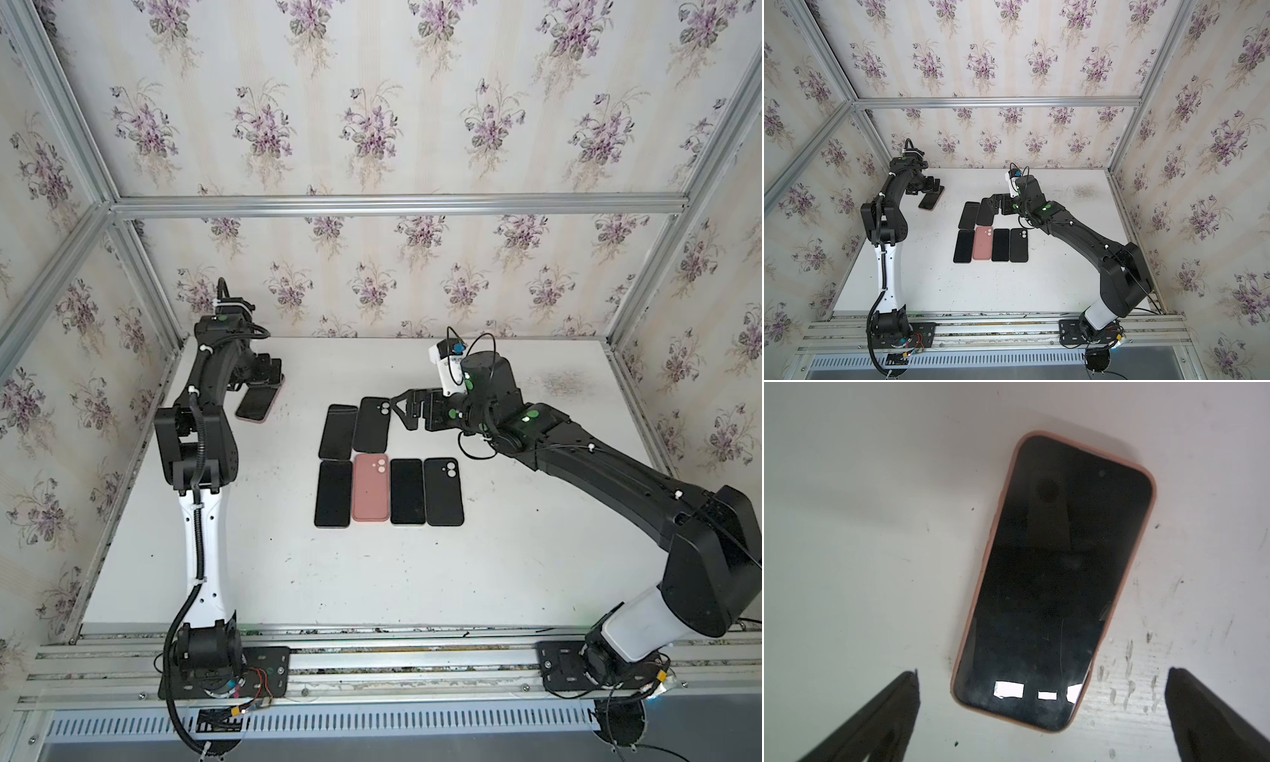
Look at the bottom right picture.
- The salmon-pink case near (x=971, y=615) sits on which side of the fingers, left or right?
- left
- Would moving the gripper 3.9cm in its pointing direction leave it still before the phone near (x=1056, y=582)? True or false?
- true
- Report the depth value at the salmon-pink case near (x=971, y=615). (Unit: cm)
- 14cm
